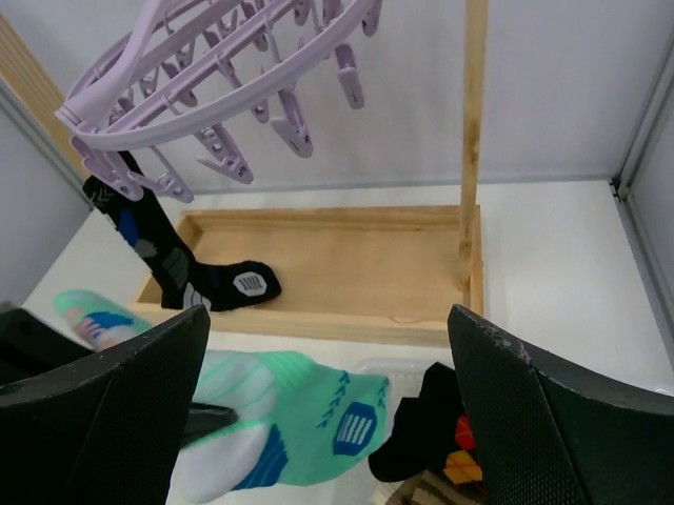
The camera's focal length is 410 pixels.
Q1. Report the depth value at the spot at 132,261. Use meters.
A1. 0.840 meters

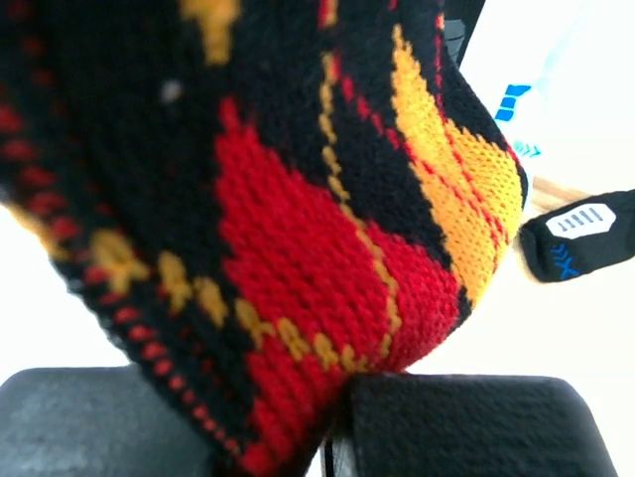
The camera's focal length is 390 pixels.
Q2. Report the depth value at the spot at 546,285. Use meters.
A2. 0.370 meters

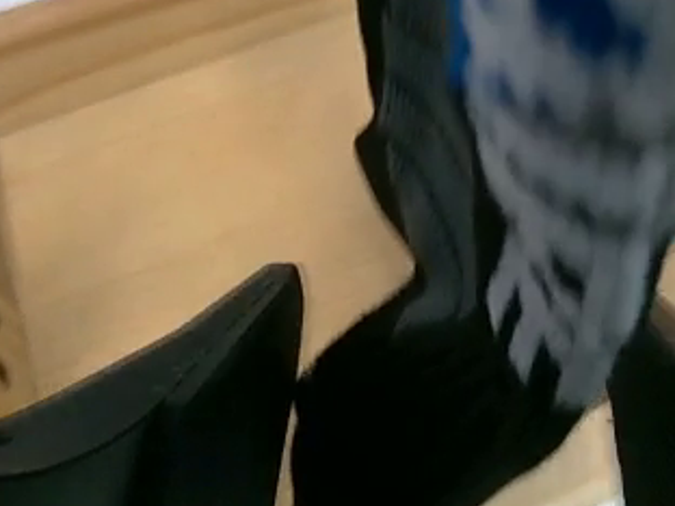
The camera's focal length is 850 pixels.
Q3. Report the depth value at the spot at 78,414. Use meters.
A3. 0.088 meters

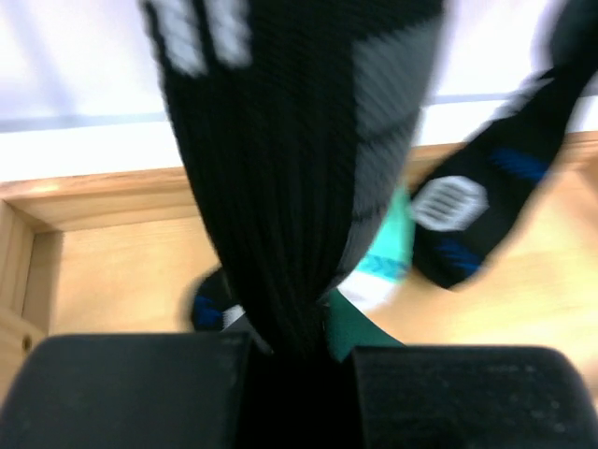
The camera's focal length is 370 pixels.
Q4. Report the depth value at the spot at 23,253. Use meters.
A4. 0.253 meters

